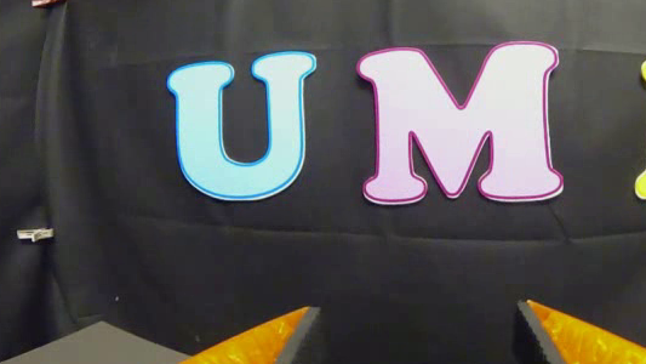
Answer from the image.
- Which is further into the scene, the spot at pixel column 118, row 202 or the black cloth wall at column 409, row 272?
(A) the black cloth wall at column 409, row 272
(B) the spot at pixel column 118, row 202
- B
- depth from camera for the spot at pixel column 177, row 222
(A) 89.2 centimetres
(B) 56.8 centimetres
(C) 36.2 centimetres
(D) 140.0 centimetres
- A
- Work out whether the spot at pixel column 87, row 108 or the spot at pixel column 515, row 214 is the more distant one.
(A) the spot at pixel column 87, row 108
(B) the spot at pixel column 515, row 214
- A
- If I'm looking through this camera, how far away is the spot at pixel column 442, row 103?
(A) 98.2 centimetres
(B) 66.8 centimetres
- B
